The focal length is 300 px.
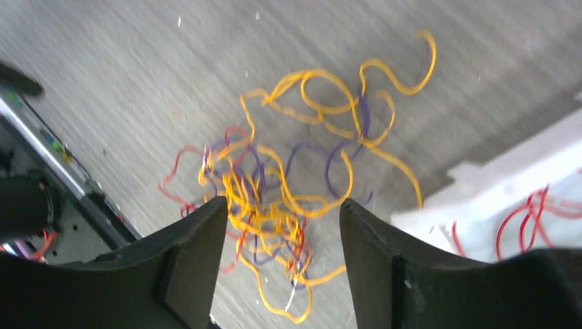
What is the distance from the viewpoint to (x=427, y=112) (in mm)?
213

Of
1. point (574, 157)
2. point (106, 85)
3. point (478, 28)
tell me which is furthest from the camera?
point (106, 85)

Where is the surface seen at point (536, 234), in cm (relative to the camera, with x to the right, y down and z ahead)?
(17.2, 4.6, 20.2)

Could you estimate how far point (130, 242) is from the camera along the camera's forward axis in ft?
0.935

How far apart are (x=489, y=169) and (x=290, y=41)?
0.165 meters

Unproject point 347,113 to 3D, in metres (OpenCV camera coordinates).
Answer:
(0.046, -0.042, 0.226)

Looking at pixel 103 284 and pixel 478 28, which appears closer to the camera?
pixel 103 284

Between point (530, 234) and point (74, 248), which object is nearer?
point (530, 234)

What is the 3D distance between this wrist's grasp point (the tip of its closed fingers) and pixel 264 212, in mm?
103

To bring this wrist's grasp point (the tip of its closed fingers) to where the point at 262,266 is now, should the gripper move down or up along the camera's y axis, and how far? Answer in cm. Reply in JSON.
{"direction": "down", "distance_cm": 6.7}

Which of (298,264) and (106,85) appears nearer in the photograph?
(298,264)

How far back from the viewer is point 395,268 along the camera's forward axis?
72 mm

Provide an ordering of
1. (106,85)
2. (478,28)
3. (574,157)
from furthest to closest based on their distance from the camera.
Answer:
1. (106,85)
2. (478,28)
3. (574,157)

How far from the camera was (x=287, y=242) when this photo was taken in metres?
0.248

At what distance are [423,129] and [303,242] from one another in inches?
5.01

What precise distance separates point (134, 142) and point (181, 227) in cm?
20.4

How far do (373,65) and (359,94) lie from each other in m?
0.023

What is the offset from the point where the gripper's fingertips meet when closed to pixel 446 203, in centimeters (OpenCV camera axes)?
(9.3, 0.2, 1.7)

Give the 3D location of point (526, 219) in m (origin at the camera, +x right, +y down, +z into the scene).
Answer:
(0.165, 0.036, 0.203)

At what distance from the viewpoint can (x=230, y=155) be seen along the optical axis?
25.2 centimetres

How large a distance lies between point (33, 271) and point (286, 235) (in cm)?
21.5

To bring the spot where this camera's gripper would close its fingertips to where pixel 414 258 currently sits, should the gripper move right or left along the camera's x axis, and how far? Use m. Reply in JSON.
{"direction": "right", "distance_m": 0.034}

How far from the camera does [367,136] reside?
0.224 m

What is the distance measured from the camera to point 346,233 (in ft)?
0.424

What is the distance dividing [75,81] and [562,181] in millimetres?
405

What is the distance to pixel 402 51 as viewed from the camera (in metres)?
0.212

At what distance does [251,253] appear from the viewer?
0.257 m
